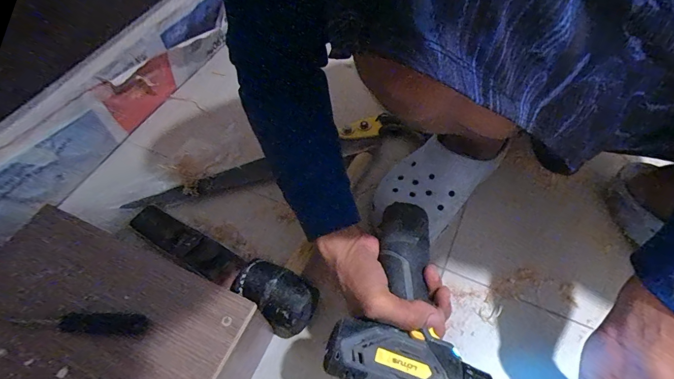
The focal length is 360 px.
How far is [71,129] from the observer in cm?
55.8

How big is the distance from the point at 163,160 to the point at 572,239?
2.045 ft

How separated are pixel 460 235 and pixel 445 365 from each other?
23.4 centimetres

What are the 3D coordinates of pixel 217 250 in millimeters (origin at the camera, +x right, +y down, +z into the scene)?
(-166, 86, 503)

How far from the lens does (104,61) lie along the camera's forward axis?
0.572m

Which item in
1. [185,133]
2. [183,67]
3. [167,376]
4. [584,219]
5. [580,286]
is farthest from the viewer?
[183,67]

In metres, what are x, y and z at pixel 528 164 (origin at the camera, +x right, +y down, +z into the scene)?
(0.301, -0.040, 0.567)

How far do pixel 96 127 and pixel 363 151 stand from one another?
441mm

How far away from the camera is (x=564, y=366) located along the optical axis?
0.421m

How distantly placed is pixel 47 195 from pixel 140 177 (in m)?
0.133

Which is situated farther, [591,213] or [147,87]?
[147,87]

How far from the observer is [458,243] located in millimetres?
507

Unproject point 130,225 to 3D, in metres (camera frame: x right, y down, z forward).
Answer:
(-0.295, 0.051, 0.517)

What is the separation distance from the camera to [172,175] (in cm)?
56.1

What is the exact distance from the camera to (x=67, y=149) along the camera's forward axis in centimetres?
55.7

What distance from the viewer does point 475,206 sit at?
0.540 metres

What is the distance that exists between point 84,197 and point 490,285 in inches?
24.33

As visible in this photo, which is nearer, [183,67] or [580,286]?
[580,286]

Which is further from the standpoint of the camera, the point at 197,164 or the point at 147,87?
the point at 147,87

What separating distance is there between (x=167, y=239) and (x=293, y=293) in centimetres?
21.7

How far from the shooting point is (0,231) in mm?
507

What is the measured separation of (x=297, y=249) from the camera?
0.472 metres

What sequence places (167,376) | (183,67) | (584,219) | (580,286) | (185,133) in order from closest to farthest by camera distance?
(167,376)
(580,286)
(584,219)
(185,133)
(183,67)
